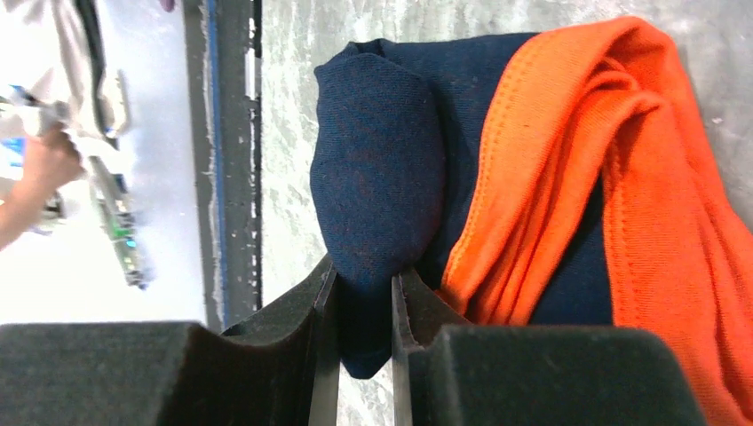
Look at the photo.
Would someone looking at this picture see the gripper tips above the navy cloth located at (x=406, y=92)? no
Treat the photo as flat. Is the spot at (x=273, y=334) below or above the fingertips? below
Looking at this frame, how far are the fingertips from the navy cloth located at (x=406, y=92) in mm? roughly 68 millimetres
